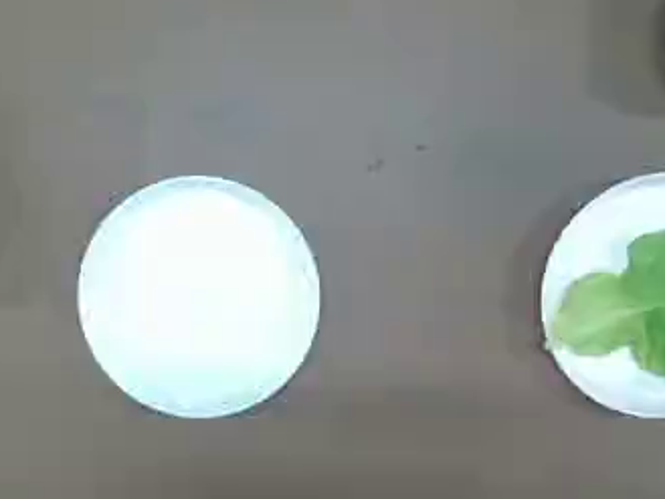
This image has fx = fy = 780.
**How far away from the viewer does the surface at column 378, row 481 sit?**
61.6 cm

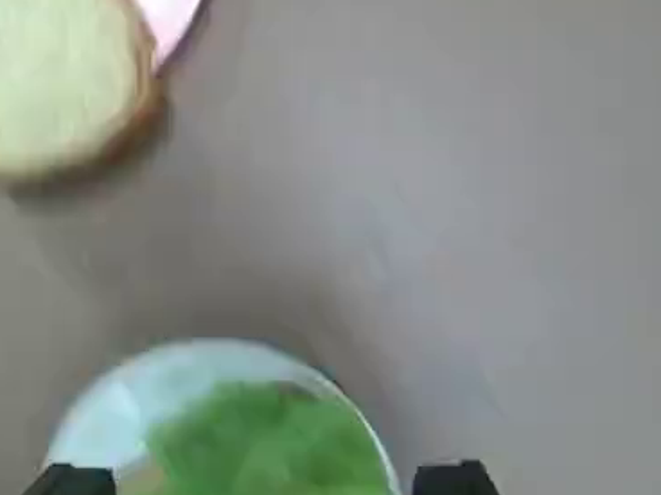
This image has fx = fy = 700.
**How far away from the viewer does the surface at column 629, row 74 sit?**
36.1 cm

